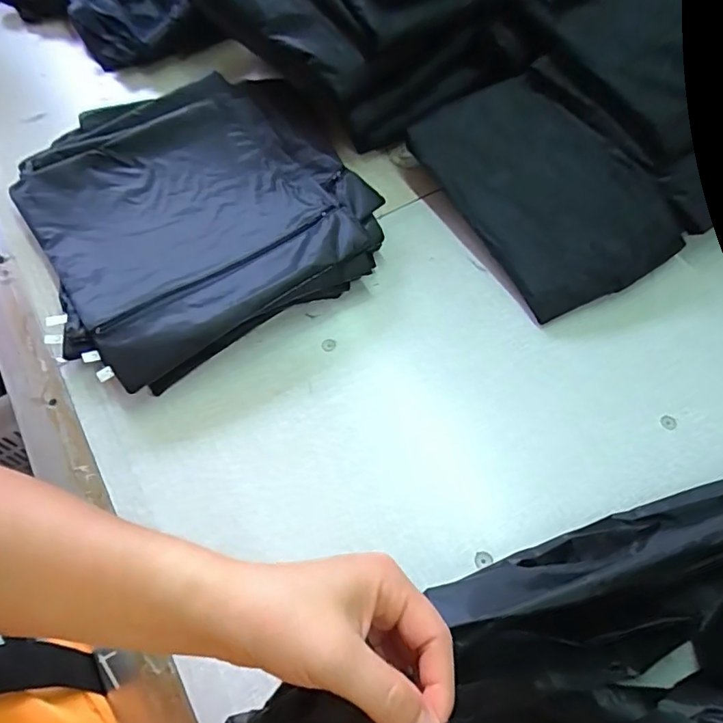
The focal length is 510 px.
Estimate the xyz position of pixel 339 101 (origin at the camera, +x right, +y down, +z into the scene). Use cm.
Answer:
(-2.7, -31.1, 61.1)

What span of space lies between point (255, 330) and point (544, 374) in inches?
11.35

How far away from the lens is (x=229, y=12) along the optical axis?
67.4cm

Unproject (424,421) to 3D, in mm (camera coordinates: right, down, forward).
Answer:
(58, 55, 473)

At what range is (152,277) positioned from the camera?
0.518m

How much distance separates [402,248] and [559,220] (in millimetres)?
182

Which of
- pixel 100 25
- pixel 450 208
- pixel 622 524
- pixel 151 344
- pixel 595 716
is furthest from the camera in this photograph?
pixel 100 25

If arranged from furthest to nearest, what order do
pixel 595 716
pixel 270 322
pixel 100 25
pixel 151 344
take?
pixel 100 25 > pixel 270 322 > pixel 151 344 > pixel 595 716

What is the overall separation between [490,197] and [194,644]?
0.526 metres

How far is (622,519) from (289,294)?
347 mm

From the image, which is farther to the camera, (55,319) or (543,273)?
(543,273)

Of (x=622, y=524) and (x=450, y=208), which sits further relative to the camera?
(x=450, y=208)

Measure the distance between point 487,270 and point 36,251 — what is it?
494mm

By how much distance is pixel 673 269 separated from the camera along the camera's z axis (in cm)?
55.4

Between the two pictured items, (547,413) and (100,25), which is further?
(100,25)

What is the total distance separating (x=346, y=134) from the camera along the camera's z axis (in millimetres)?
636

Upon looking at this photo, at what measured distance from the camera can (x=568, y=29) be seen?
0.618m

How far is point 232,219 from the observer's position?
0.576m

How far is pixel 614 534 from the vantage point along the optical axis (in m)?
0.381

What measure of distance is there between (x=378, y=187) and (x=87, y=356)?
14.48 inches

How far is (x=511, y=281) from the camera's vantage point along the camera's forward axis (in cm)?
54.9

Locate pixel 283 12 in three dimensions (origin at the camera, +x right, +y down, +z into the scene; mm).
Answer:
(-95, -422, 618)

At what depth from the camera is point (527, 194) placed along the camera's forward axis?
589 millimetres
